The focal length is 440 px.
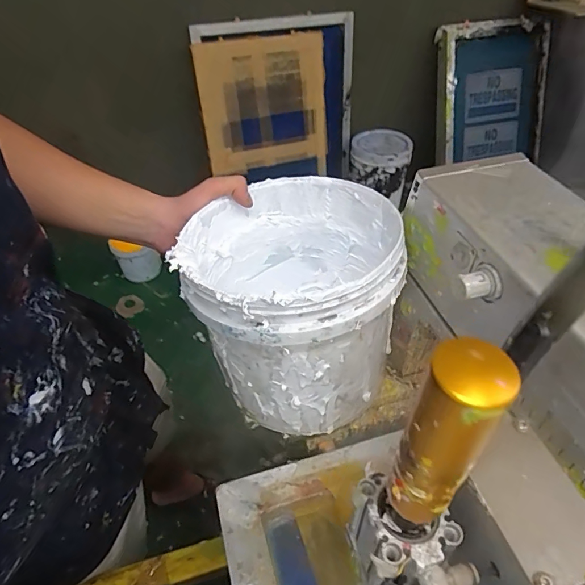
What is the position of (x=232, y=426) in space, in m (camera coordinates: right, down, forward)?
(-0.225, 0.502, 1.651)

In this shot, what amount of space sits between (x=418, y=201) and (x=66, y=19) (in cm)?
116.3

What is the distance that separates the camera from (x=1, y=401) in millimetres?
291

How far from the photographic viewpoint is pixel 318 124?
216.3cm

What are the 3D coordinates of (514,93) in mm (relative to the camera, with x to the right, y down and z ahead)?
(1225, -1099, 2430)

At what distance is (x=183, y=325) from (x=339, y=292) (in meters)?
1.60

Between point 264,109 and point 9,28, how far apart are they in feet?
3.65

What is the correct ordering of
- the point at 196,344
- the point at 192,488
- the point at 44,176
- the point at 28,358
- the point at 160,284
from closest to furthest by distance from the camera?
the point at 28,358 → the point at 44,176 → the point at 192,488 → the point at 196,344 → the point at 160,284

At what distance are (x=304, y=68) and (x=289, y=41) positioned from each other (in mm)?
126

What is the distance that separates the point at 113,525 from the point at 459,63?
2613mm

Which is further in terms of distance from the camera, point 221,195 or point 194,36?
point 194,36

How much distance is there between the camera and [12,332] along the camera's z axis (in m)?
0.30

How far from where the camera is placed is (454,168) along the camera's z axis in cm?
39.6

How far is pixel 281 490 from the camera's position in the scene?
1.520ft

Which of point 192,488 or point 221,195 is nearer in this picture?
point 221,195

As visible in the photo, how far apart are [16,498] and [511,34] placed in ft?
9.10

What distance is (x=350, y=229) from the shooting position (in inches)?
20.15

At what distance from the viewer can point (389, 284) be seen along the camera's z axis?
0.39 metres

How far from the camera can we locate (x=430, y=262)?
1.330 ft

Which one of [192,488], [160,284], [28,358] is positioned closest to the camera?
[28,358]

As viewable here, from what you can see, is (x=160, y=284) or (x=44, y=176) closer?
(x=44, y=176)

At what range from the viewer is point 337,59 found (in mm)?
2031

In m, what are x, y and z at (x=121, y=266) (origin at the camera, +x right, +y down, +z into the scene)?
(-0.785, -0.122, 2.025)
